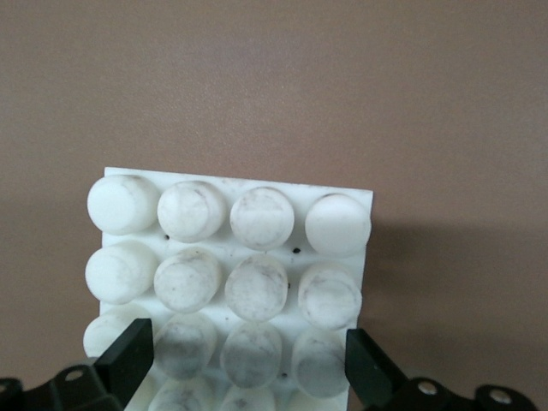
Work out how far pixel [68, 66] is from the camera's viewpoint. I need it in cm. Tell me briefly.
From where the picture was taken, pixel [68, 66] is about 17.0 cm away.

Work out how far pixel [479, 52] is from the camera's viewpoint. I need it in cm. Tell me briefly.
From where the picture was taken, pixel [479, 52] is about 15.2 cm away.

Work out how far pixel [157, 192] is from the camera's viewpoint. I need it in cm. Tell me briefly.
From where the picture was taken, pixel [157, 192] is about 15.2 cm away.

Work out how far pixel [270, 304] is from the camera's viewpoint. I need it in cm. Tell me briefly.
From where the picture was taken, pixel [270, 304] is about 13.8 cm away.

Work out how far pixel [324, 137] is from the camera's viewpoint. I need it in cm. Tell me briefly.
From where the picture was taken, pixel [324, 137] is about 16.1 cm away.

